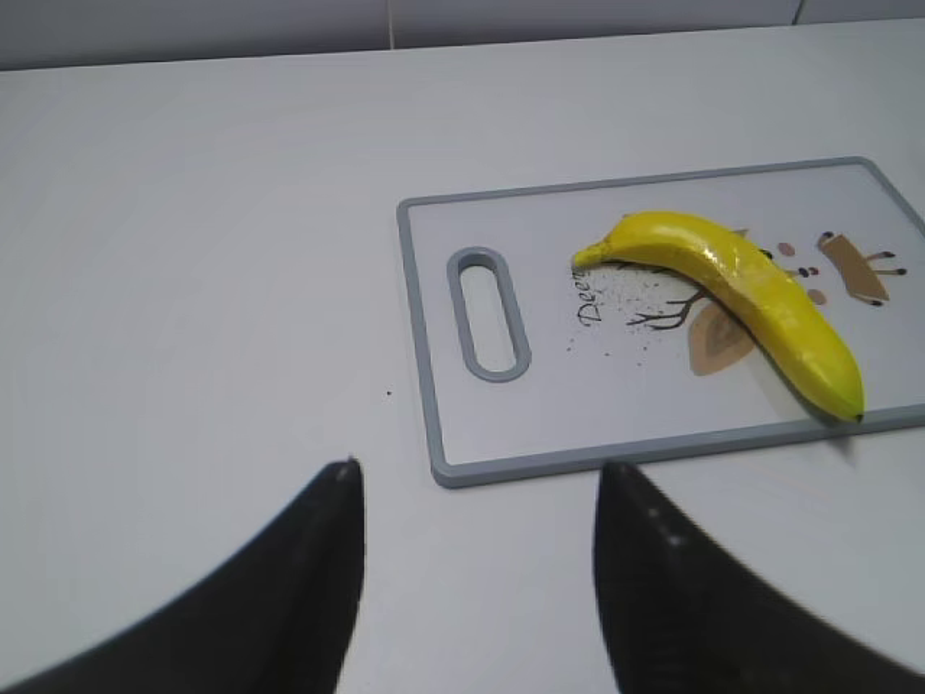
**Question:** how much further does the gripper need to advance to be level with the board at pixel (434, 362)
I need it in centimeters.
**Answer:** 28.5 centimeters.

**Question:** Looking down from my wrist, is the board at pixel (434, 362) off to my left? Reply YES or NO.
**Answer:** YES.

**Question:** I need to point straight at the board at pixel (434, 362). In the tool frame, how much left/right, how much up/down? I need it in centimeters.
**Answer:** 2.3 centimeters to the left, 9.4 centimeters down.

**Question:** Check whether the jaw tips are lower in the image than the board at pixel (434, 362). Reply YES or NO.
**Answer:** YES.

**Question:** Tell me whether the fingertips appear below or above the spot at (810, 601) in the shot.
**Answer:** Above.

